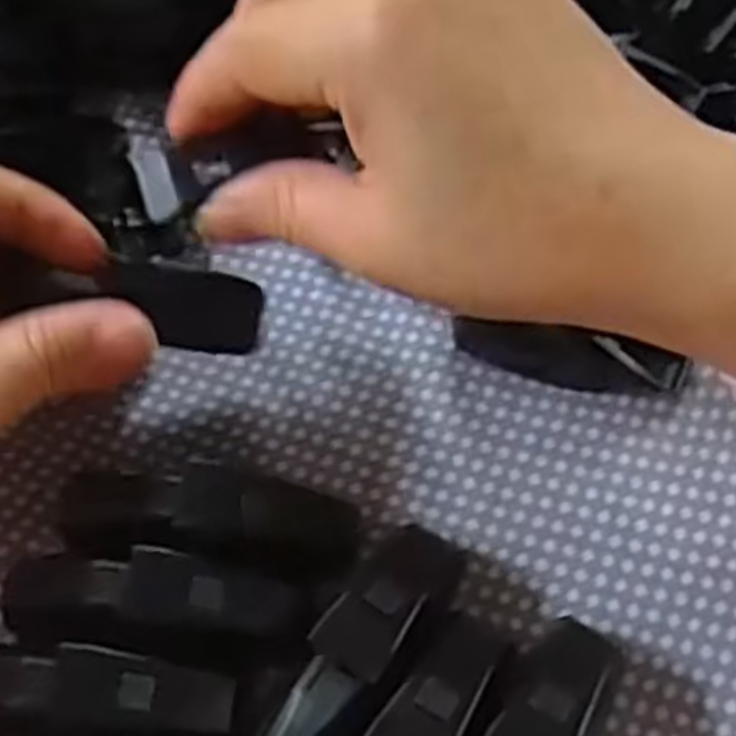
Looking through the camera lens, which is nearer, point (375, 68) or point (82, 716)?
point (375, 68)

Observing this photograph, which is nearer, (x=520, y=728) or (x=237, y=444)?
(x=520, y=728)

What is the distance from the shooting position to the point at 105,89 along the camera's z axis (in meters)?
0.315

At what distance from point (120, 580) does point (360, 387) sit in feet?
0.272

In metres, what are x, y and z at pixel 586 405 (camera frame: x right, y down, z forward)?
(0.058, 0.010, 0.283)

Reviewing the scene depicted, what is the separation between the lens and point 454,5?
0.673 ft

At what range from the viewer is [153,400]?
0.289m

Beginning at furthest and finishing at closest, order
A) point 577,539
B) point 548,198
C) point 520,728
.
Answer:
1. point 577,539
2. point 520,728
3. point 548,198

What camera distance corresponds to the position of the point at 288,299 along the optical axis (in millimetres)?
301

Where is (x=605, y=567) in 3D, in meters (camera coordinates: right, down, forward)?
(0.059, 0.050, 0.263)

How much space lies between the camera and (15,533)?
0.271 m

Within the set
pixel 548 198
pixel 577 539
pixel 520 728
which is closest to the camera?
pixel 548 198

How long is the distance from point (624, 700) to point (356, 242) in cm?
12.4

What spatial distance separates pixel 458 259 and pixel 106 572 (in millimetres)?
111

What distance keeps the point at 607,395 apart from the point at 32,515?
153 millimetres

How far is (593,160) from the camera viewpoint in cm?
19.9

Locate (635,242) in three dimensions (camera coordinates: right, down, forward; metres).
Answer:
(0.050, -0.023, 0.199)

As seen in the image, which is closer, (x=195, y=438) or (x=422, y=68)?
(x=422, y=68)

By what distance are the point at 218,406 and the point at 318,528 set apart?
0.051 meters

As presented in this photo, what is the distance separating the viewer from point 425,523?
0.887ft

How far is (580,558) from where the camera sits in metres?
0.265

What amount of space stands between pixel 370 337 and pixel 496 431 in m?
0.044

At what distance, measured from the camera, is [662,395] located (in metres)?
0.281
